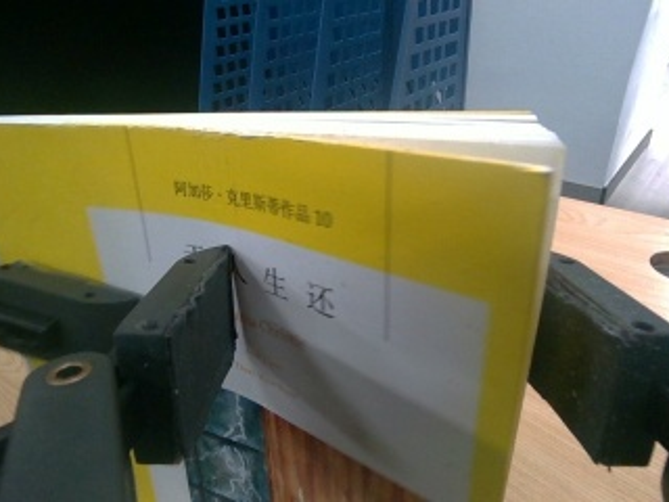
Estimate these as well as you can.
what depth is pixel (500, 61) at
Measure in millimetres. Close to 1874 mm.
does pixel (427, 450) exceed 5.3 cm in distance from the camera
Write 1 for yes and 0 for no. 1
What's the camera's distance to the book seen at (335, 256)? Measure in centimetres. That's 9.4 cm.
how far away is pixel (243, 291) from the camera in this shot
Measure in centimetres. Approximately 10.6 cm.
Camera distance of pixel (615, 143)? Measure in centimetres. Somewhere near 176.3 cm.
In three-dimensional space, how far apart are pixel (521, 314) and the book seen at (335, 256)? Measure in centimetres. It's about 3.8 cm.
